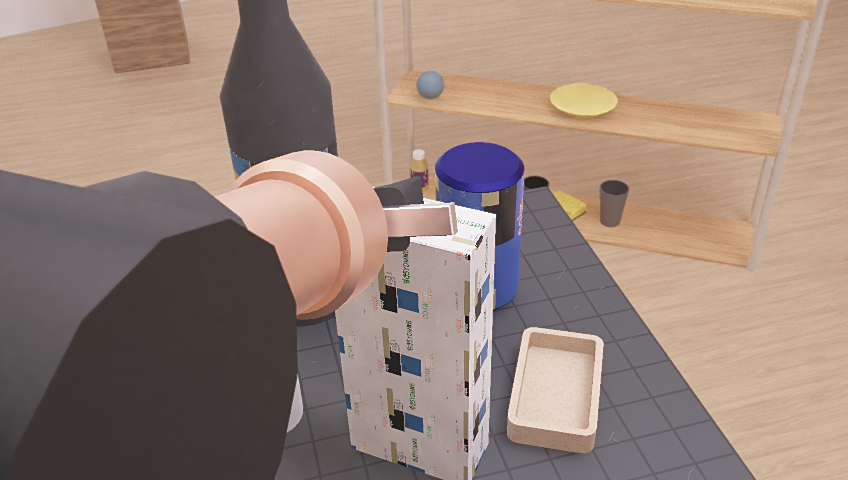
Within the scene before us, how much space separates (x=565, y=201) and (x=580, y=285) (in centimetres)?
144.0

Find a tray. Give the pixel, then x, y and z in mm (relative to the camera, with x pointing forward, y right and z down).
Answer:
(556, 390), at (596, 94, 107)

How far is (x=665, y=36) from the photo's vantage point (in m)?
2.950

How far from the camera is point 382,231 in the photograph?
327 mm

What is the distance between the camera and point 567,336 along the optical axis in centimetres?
61.8

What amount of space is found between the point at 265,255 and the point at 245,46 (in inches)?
14.64

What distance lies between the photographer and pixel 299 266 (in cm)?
28.3

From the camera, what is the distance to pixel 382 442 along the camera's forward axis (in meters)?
0.545

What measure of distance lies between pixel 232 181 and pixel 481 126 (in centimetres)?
74.0

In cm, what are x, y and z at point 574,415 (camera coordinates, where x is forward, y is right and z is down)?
(57.8, 10.3, 12.1)

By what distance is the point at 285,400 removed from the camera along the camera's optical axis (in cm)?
22.6

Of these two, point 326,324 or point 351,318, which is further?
point 326,324

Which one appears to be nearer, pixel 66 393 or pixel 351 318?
pixel 66 393

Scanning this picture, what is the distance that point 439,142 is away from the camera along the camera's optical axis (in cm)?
241.5

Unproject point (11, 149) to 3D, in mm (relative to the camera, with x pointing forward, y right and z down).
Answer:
(2445, -1201, -263)

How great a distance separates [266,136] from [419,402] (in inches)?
7.92

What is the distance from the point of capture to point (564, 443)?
21.80 inches

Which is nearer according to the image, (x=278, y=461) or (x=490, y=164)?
(x=278, y=461)
